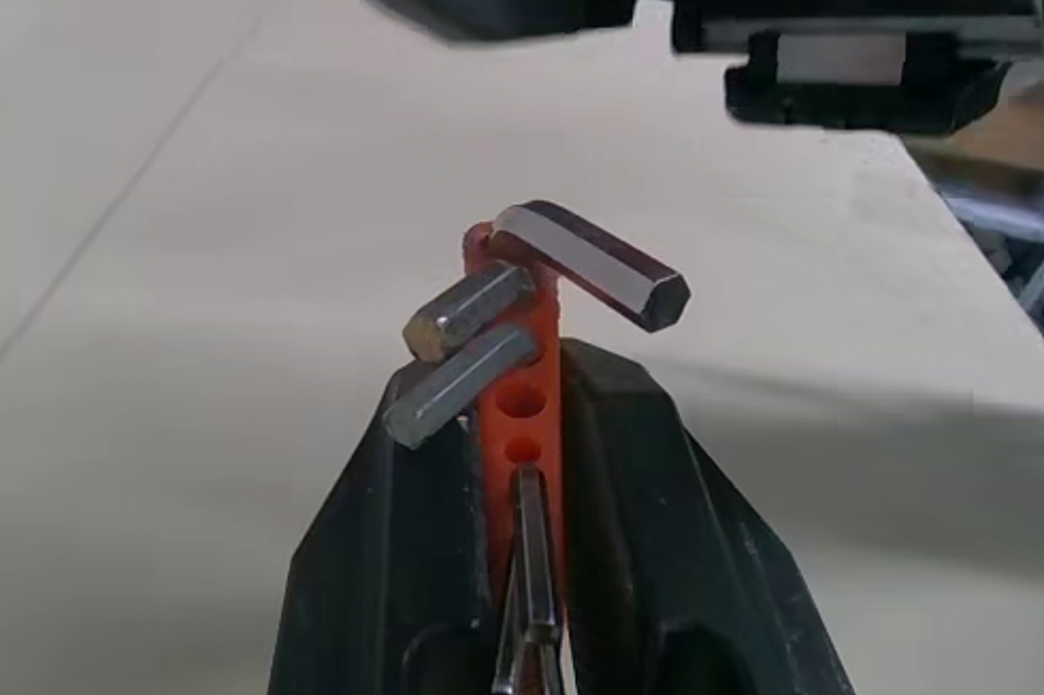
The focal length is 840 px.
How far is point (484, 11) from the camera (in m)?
0.104
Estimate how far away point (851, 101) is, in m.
0.120
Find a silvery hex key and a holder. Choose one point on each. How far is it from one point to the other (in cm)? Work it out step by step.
Silvery hex key: at (586, 259), depth ≈ 7.8 cm
Holder: at (520, 406), depth ≈ 8.0 cm
Gap in the image plane ≈ 1.5 cm
Depth gap = 8.0 − 7.8 = 0.2 cm
Distance = √(gap in the image plane² + depth gap²) = √(1.5² + 0.2²) = 1.5 cm
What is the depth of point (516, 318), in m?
0.082
